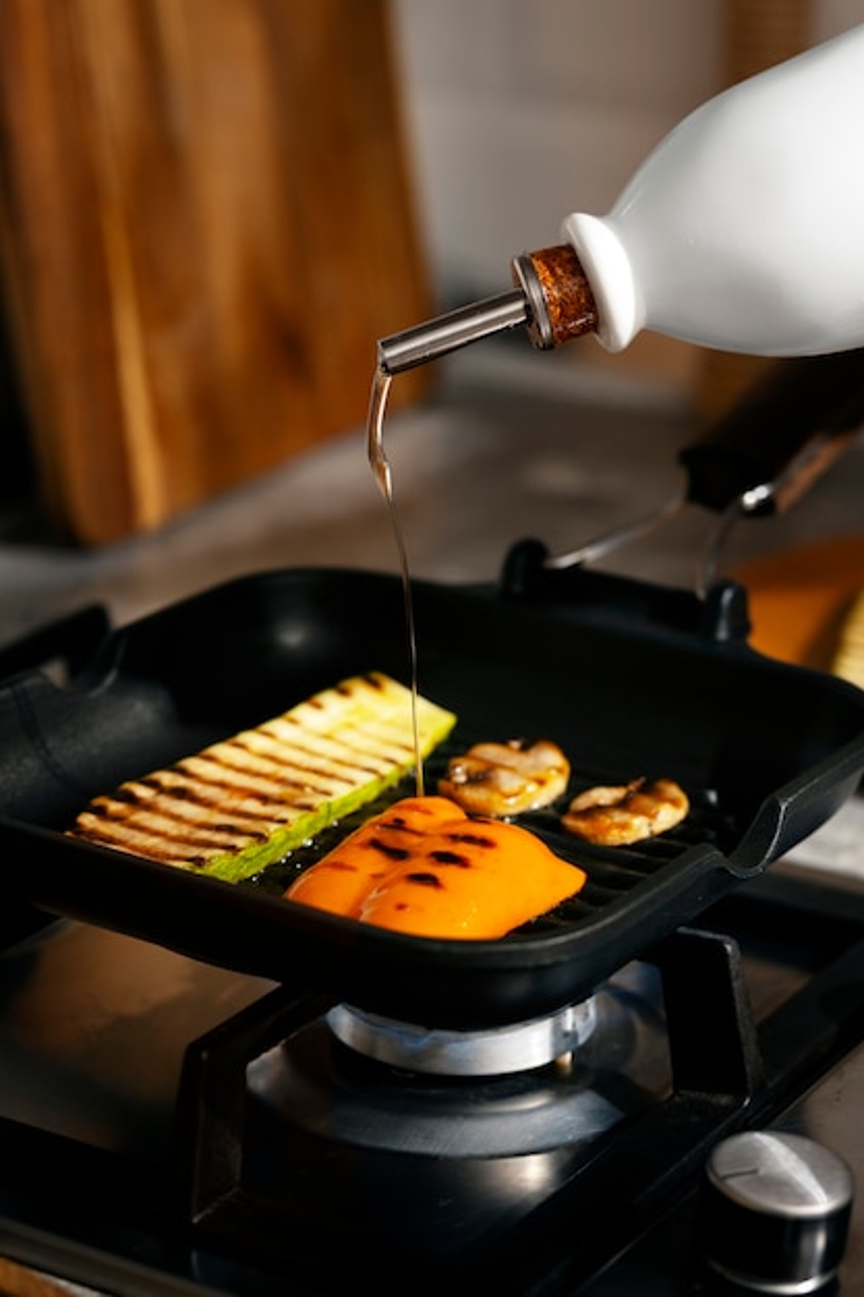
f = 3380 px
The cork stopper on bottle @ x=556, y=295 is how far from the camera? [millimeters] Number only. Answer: 852
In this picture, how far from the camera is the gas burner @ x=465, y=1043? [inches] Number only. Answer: 35.5
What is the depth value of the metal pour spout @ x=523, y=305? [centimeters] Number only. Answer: 85.6
